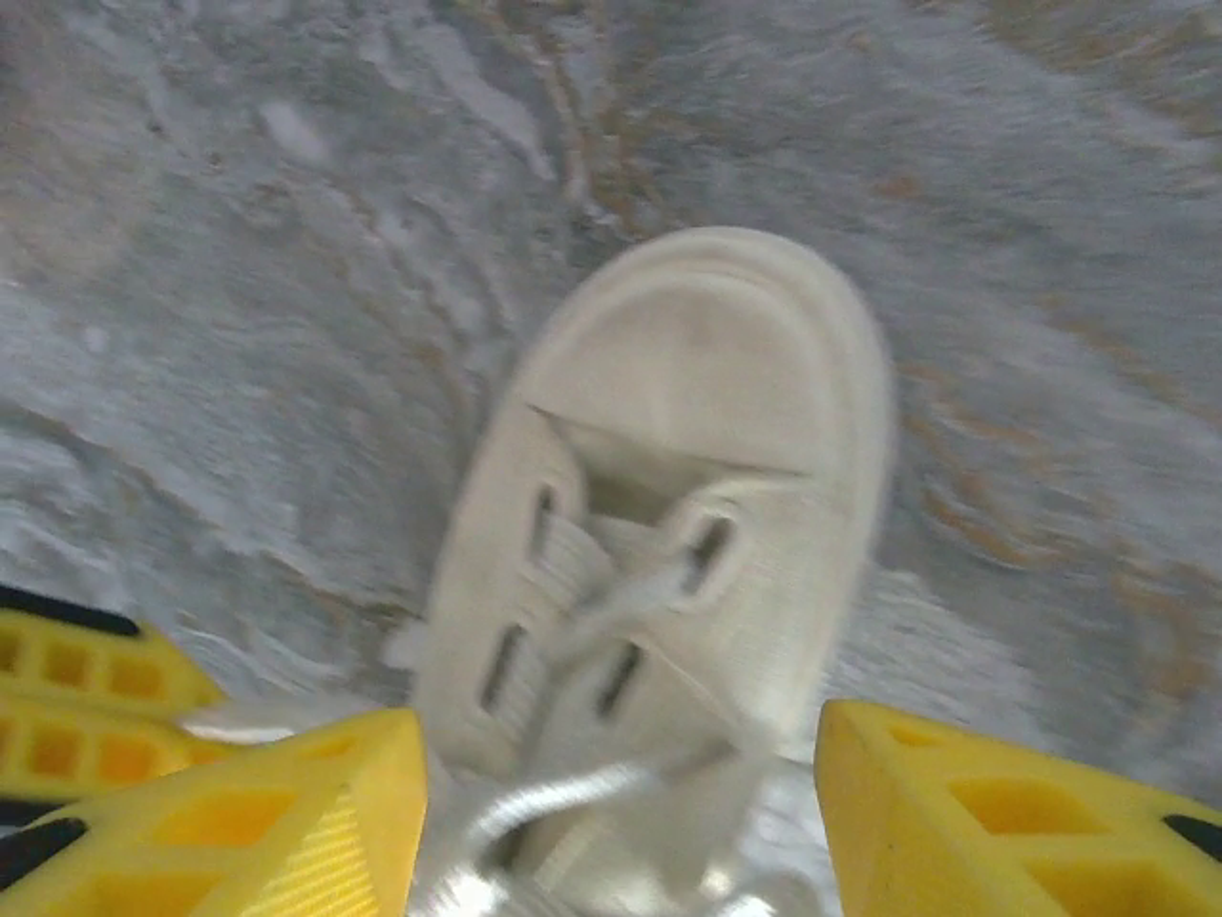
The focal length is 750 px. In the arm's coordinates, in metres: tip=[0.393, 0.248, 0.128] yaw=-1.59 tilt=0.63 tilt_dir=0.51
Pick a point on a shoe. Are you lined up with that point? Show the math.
Shoe: at (659, 539)
Where the gripper would land if lowered vertically: (719, 662)
Error right in the picture ≈ -0.010 m
Error up in the picture ≈ 0.025 m
Picture right, in the arm's axes = (cos(yaw), sin(yaw)) = (cos(-1.59), sin(-1.59)) = (-0.019, -1.000)
Picture up, in the arm's axes = (-sin(yaw), cos(yaw)) = (1.000, -0.019)
Move = error right × picture right + error up × picture up = -0.010 × (-0.019, -1.000) + 0.025 × (1.000, -0.019) = (0.025, 0.010) m
Target = tip + move = (0.393, 0.248) + (0.025, 0.010) = (0.418, 0.258) m
Distance to move = √(0.025² + 0.010²) = 0.027 m
Lined up (within 0.02 m)? 0.027 ≥ 0.02, so no
